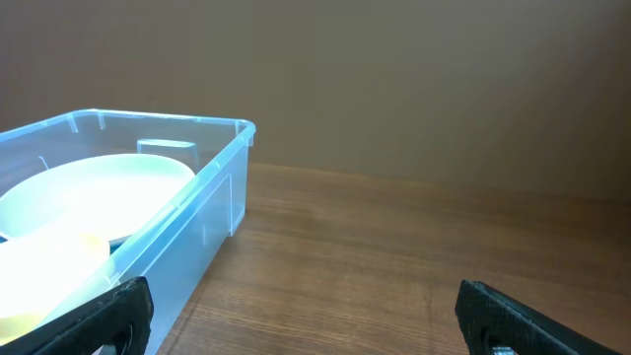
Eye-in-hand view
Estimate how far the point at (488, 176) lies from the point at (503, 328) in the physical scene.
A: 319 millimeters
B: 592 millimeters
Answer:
B: 592 millimeters
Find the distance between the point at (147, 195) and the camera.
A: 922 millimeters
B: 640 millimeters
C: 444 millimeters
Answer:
C: 444 millimeters
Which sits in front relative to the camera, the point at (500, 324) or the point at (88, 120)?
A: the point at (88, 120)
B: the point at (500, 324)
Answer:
B: the point at (500, 324)
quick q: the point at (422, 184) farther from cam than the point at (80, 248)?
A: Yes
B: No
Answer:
A: Yes
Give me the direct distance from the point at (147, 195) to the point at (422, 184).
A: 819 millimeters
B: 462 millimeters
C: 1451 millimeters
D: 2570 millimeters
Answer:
B: 462 millimeters
